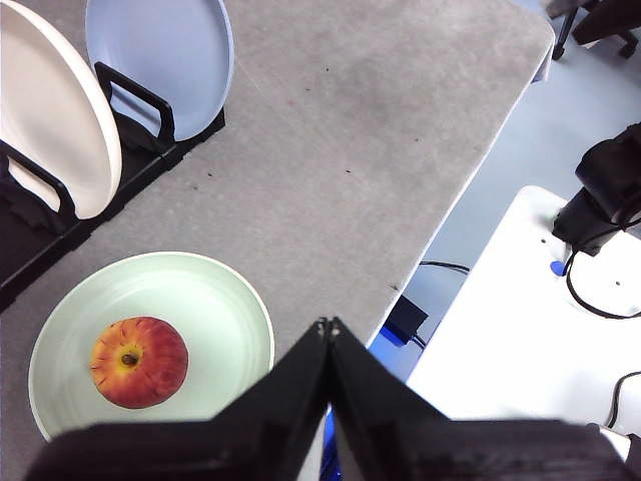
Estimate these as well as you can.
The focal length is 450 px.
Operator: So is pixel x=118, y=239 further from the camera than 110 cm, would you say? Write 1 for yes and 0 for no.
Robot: 0
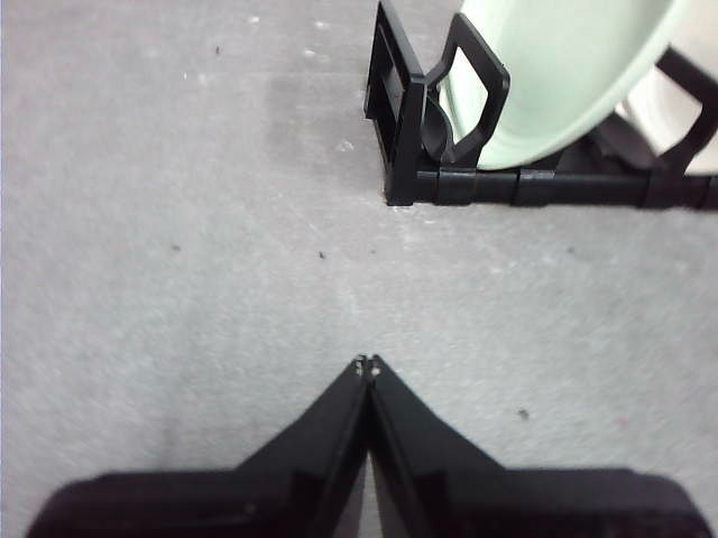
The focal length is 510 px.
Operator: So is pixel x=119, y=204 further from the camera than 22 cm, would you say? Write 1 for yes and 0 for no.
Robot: 1
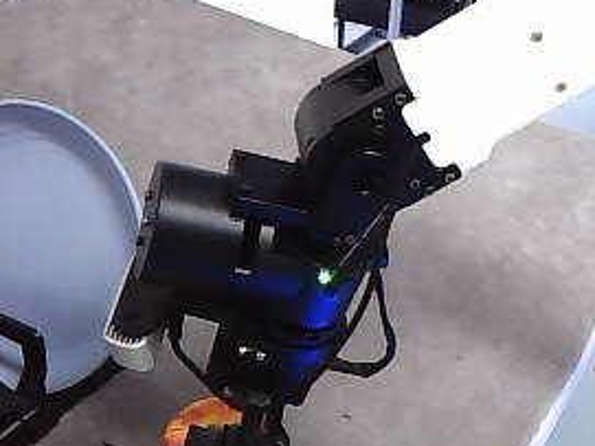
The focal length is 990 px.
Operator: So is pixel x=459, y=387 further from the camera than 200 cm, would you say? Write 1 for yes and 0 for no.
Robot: 0
